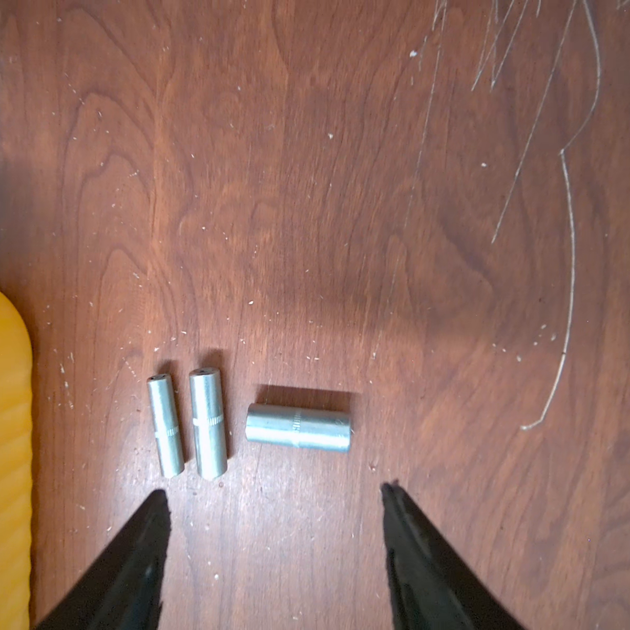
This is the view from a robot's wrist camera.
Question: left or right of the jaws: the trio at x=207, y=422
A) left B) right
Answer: A

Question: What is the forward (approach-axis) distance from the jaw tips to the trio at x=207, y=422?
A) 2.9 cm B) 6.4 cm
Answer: B

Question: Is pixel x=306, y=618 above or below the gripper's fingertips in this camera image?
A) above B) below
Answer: B

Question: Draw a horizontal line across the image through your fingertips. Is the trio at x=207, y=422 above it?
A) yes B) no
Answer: A

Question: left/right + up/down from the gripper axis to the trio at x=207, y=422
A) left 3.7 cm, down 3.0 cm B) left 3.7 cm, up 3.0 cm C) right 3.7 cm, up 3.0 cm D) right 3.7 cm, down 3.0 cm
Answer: A

